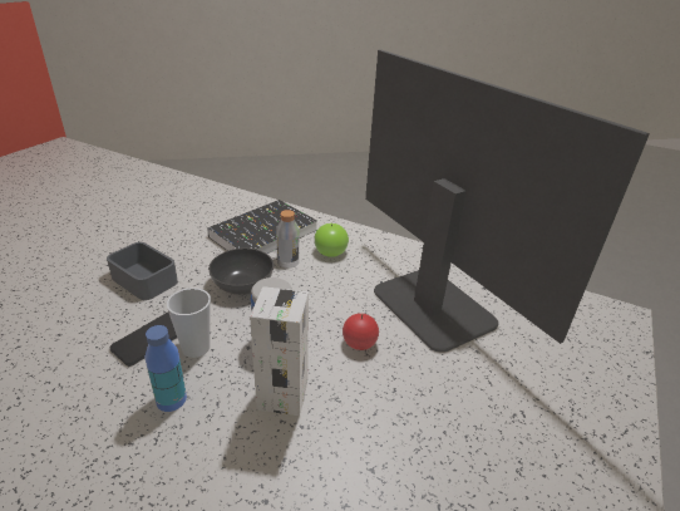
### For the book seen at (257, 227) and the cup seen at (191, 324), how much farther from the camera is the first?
0.375 metres.

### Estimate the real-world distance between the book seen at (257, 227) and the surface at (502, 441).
0.710 metres.

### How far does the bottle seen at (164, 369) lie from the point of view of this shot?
0.686 metres.

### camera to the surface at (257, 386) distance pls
0.714 metres.

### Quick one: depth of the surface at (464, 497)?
0.650 metres.

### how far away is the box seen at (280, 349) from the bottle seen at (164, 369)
0.177 metres.

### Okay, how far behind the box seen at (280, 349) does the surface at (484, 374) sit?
0.169 metres.

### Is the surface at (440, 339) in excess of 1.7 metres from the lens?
No.

